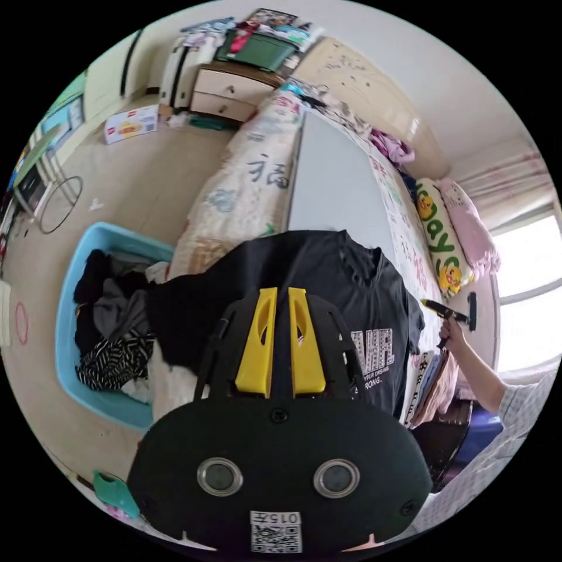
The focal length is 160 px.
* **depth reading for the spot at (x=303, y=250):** 0.33 meters.
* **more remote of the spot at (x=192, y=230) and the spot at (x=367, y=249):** The spot at (x=367, y=249).
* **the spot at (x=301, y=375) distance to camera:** 0.07 meters.
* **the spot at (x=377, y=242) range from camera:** 0.51 meters.
